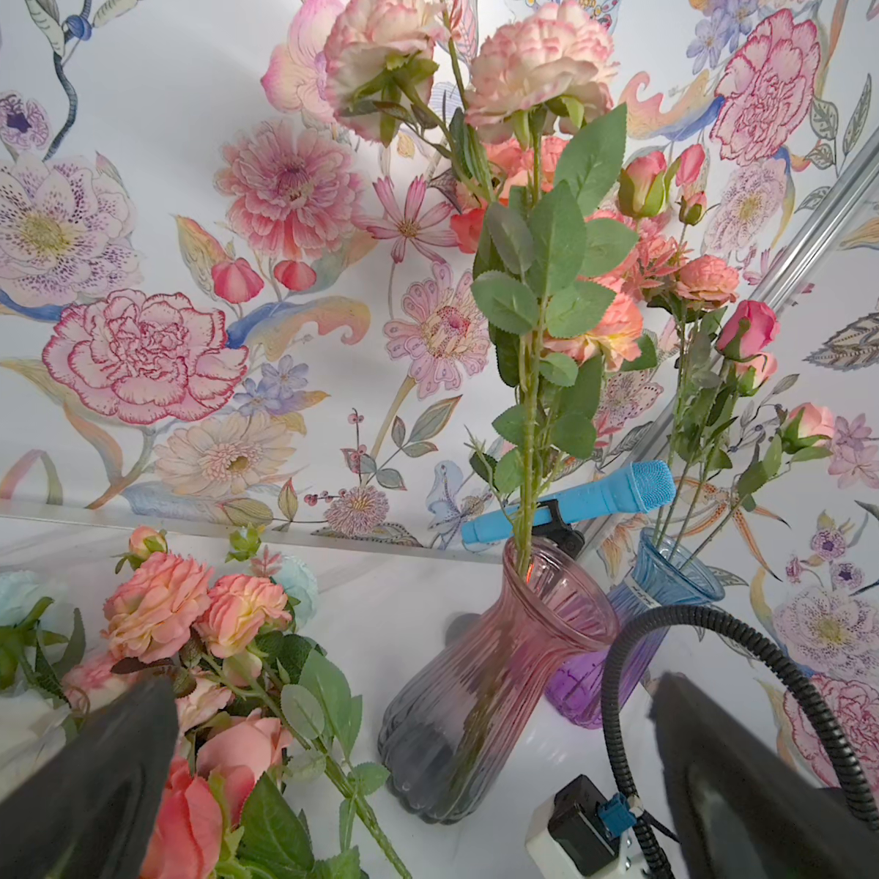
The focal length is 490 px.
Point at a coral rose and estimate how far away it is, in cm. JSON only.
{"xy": [156, 609], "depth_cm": 30.5}
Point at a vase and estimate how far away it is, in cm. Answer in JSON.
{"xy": [458, 712], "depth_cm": 37.6}
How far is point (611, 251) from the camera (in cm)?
28.5
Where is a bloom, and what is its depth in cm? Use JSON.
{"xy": [141, 355], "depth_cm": 44.2}
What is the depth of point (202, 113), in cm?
37.1
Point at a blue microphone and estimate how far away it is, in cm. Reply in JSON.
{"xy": [635, 489], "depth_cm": 47.9}
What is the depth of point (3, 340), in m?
0.393
